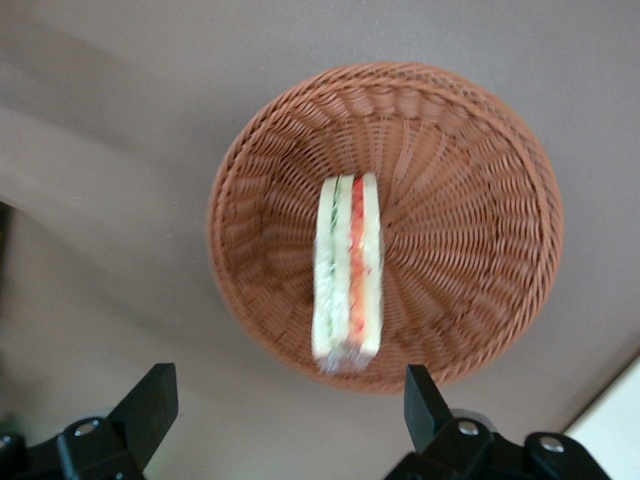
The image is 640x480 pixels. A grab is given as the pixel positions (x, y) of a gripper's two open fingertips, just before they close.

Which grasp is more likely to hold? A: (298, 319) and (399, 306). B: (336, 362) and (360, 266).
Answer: A

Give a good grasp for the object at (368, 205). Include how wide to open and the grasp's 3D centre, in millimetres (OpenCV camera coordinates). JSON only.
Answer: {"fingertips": [[306, 307], [389, 309]], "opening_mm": 63, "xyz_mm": [19, 48, 297]}

